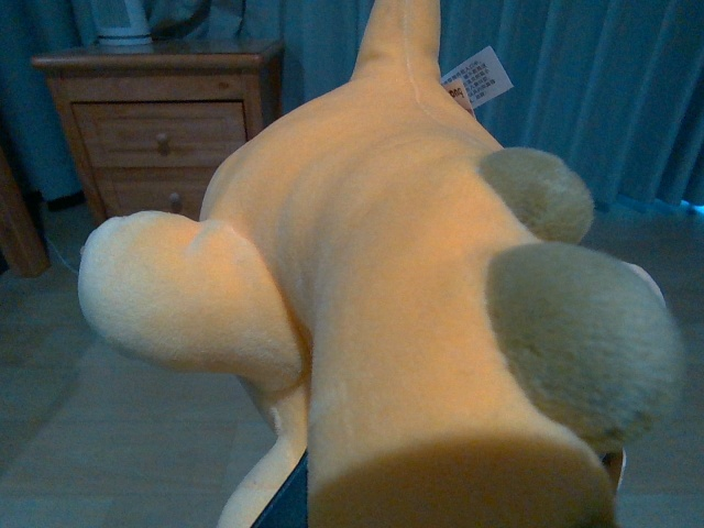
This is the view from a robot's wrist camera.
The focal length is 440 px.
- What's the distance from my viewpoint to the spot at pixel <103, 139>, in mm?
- About 974 millimetres from the camera.
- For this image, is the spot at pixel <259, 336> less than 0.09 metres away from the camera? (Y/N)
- N
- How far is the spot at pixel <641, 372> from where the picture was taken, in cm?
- Depth: 6 centimetres.
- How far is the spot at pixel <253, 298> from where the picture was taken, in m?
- The depth is 0.11 metres.
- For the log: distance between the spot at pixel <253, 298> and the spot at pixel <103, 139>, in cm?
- About 105 centimetres apart.
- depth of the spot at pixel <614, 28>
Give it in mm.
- The depth is 1059 millimetres.
